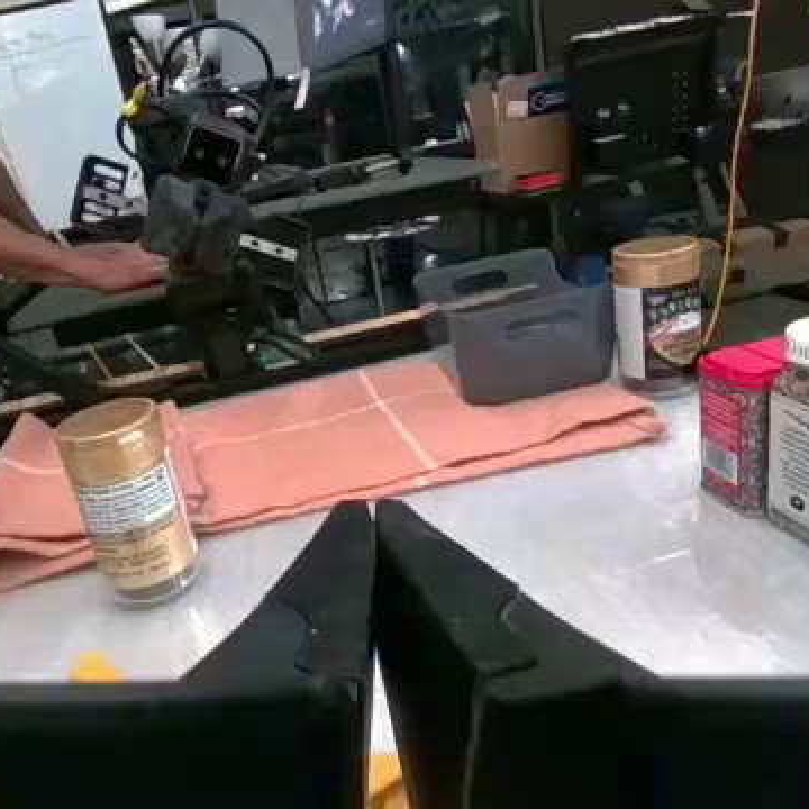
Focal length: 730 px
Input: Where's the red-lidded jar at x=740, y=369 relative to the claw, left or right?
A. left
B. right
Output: B
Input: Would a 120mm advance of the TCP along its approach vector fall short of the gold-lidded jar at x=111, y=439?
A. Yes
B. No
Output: A
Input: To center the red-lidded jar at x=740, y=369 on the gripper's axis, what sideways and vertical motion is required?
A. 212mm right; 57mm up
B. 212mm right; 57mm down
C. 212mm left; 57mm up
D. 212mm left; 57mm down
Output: B
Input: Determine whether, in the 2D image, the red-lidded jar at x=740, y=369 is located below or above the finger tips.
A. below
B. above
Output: B
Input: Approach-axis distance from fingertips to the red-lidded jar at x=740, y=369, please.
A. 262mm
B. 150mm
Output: A
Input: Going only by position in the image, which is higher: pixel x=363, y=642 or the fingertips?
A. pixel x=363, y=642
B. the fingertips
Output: B
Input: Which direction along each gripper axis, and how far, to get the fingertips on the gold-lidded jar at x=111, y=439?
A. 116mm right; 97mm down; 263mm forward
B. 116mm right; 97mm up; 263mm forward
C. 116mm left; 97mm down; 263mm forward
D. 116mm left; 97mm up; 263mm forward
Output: C
